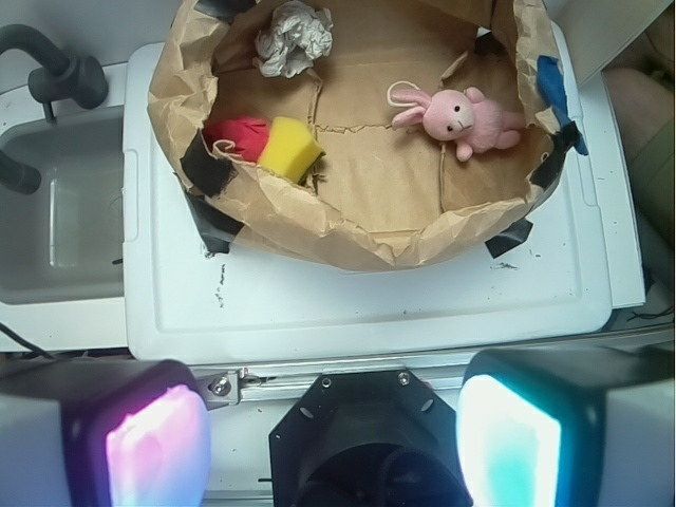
Less than 11 centimetres between the lens and the bunny at column 459, row 116?
nope
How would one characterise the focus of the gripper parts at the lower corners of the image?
Blurred and out of focus
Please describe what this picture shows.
An open brown paper container holding a few small items, including a soft toy, rests on a white surface beside a grey sink, with parts of a robotic gripper in the foreground.
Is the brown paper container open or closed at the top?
The brown paper container is open at the top.
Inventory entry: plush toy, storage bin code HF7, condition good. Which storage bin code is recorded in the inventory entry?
HF7
How far does the bag at column 349, row 238 lie from the point of view of this shot?
about 16.9 centimetres
